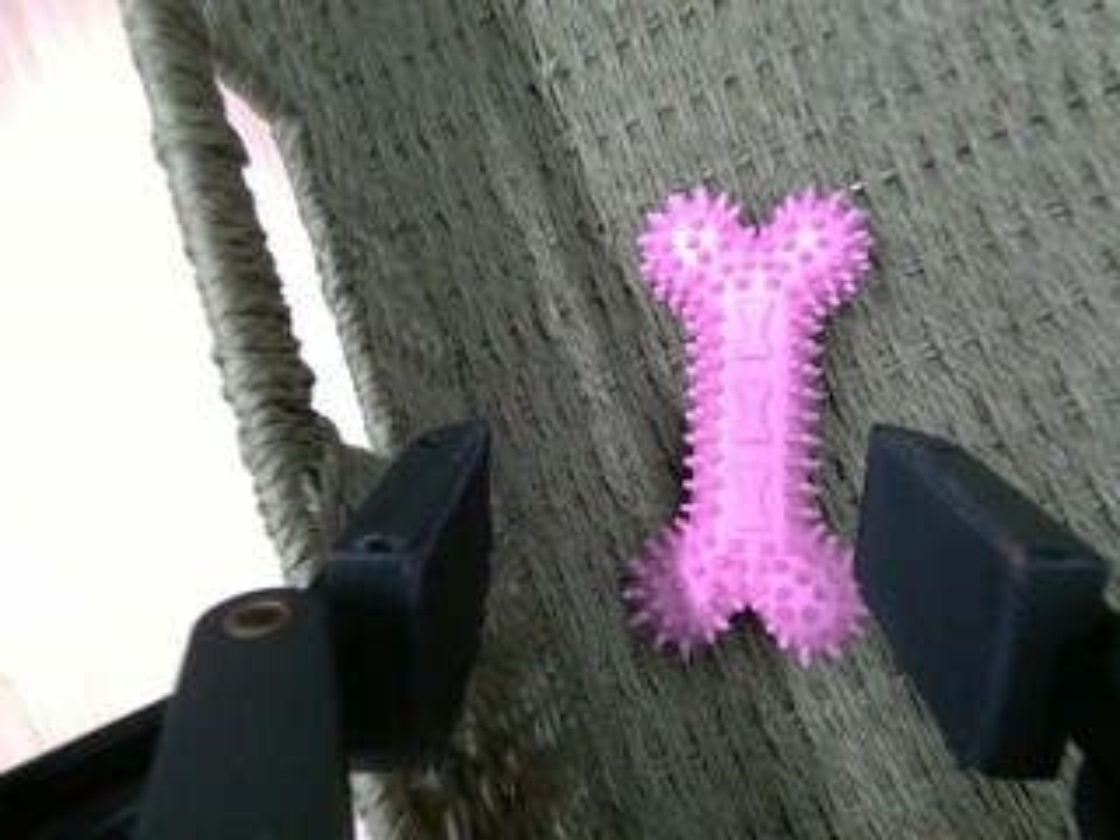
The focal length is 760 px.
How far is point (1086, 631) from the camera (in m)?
0.07
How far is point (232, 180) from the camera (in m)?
0.12
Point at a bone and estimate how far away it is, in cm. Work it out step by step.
Pixel: (754, 428)
Edges: (747, 609), (754, 224)
Apparent span = √((754 − 747)² + (609 − 224)²) = 385 px
Real span ≈ 9.4 cm
Distance = focal length × real span ÷ apparent span = 760 × 9.4 ÷ 385 = 18.6 cm
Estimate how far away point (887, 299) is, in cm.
21.0
